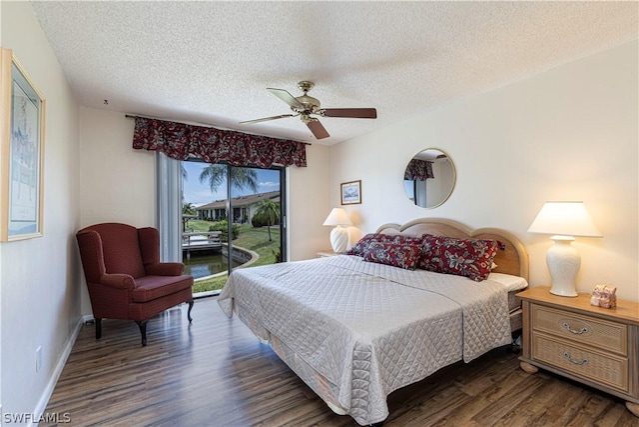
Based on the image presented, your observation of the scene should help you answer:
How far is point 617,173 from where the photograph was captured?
2123 millimetres

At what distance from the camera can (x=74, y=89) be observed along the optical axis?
108 inches

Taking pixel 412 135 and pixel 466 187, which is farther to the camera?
pixel 412 135

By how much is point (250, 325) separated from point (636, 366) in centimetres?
272

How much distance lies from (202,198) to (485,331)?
12.6 feet

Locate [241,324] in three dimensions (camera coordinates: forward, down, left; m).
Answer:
(3.16, 1.25, 0.88)

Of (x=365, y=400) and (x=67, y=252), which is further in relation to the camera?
(x=67, y=252)

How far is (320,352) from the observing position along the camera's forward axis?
5.43 feet

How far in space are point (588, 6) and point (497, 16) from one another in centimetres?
51

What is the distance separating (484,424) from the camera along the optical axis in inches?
64.7

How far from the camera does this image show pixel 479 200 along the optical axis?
9.78 ft

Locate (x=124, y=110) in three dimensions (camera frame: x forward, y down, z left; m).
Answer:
(3.32, -1.22, 2.31)

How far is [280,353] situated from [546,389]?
6.27 feet

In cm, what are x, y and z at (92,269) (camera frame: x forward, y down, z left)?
(272, 54, 220)

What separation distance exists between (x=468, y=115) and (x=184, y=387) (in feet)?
11.9

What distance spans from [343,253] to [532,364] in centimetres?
249

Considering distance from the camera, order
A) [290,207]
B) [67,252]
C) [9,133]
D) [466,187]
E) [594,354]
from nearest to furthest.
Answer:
[9,133]
[594,354]
[67,252]
[466,187]
[290,207]

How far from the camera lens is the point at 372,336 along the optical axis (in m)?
1.46

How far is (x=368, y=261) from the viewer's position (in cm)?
329

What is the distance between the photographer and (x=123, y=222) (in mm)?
3449

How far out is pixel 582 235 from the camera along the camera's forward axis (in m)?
2.00

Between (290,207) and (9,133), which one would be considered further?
(290,207)

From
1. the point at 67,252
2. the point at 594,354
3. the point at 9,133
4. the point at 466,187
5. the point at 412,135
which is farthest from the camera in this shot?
the point at 412,135
